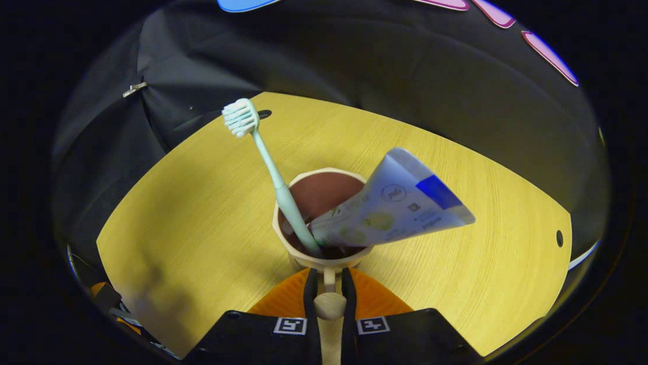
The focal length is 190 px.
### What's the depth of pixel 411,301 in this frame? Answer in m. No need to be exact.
0.17

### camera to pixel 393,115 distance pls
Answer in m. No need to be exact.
0.39

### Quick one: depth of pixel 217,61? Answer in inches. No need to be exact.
16

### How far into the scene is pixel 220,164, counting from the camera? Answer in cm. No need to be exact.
34

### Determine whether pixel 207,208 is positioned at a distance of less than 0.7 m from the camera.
Yes.

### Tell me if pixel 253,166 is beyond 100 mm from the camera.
Yes.

